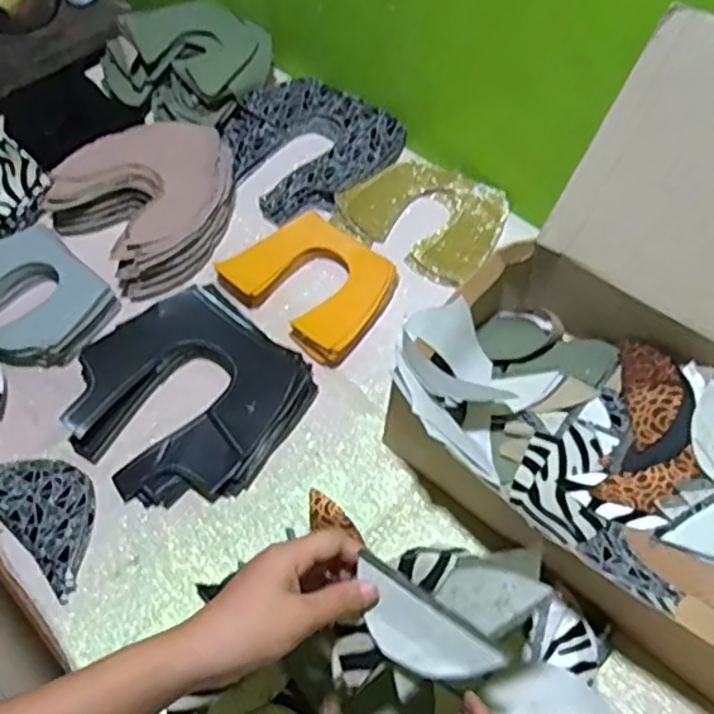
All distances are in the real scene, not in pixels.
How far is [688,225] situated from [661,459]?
0.178 m

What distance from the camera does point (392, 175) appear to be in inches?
30.51

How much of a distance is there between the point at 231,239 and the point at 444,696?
0.510 meters

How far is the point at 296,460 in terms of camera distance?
0.605 meters

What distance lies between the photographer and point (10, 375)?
638 mm

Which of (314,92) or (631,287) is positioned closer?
(631,287)

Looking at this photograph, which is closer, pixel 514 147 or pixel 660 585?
pixel 660 585

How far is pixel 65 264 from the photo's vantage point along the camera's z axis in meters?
0.672

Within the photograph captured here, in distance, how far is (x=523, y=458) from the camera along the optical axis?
56.2 centimetres

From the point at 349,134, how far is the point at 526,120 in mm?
193

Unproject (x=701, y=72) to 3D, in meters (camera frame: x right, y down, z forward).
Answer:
(0.240, -0.199, 0.518)

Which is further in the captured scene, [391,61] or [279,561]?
[391,61]

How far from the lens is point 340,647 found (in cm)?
42.9

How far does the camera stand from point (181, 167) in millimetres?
714

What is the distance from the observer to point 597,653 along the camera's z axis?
0.509 metres

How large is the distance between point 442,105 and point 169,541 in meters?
0.518

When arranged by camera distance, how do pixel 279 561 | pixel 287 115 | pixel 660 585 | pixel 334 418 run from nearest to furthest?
1. pixel 279 561
2. pixel 660 585
3. pixel 334 418
4. pixel 287 115

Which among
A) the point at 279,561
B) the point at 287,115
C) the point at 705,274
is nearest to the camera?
the point at 279,561

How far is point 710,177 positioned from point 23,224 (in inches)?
24.99

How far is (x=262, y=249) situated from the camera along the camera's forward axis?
71.6cm

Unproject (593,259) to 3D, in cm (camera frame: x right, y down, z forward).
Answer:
(18.9, -7.8, 58.8)

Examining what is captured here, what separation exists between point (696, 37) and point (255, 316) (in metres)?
0.416

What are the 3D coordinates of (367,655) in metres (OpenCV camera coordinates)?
(0.006, 0.184, 0.433)
